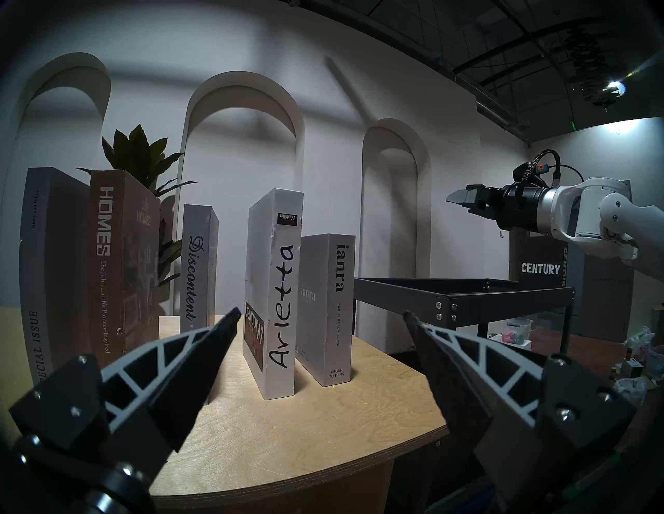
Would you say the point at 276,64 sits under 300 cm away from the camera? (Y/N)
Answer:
Y.
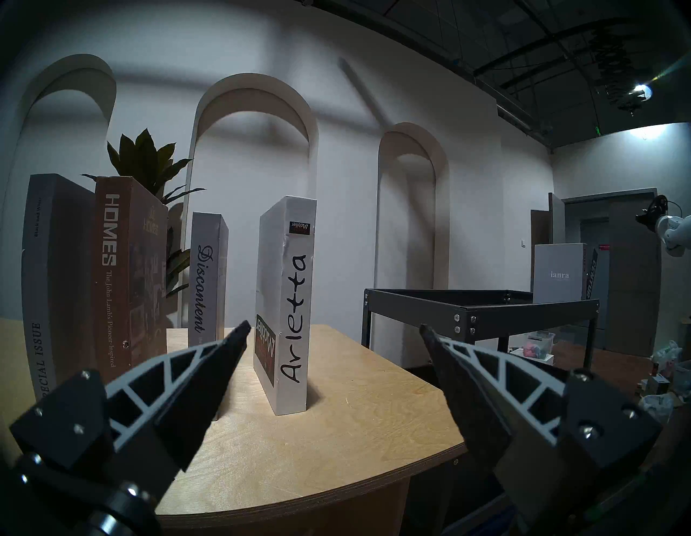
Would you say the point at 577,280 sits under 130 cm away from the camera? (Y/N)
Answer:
Y.
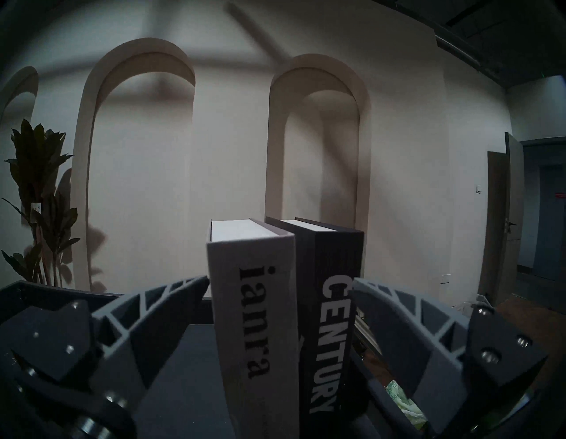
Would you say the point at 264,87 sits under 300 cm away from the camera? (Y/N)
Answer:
Y.
